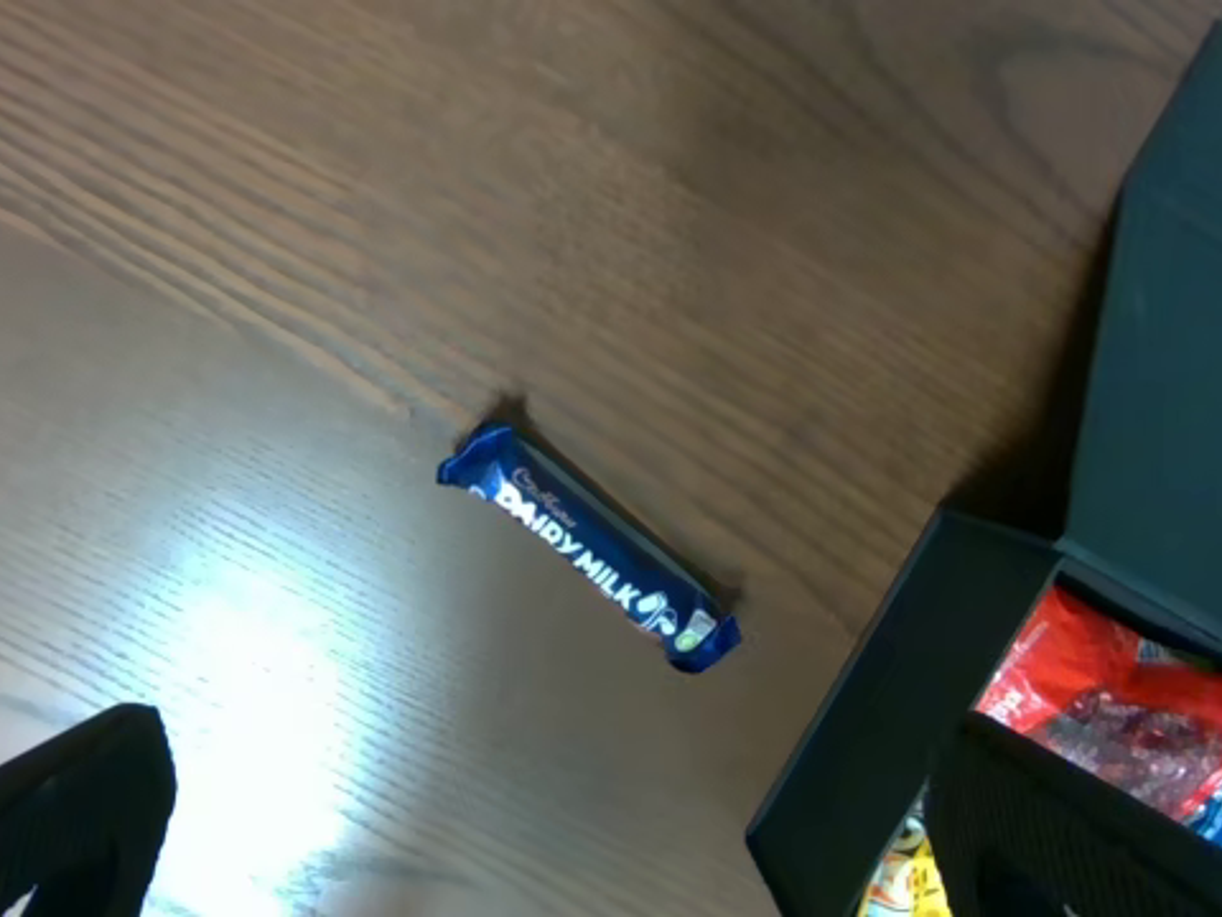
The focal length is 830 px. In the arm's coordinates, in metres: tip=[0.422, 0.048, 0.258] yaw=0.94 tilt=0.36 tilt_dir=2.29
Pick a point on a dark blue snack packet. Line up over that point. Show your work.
Dark blue snack packet: pixel (500, 467)
Spot straight below the gripper: (489, 483)
Error right in the picture ≈ 0.004 m
Error up in the picture ≈ 0.007 m
Picture right, in the arm's axes = (cos(yaw), sin(yaw)) = (cos(0.94), sin(0.94)) = (0.590, 0.808)
Picture up, in the arm's axes = (-sin(yaw), cos(yaw)) = (-0.808, 0.590)
Move = error right × picture right + error up × picture up = 0.004 × (0.590, 0.808) + 0.007 × (-0.808, 0.590) = (-0.003, 0.007) m
New position = tip + move = (0.422, 0.048) + (-0.003, 0.007) = (0.419, 0.055) m
Distance to move = √((-0.003)² + 0.007²) = 0.008 m
Already lined up (within 0.02 m)? 0.008 < 0.02, so yes
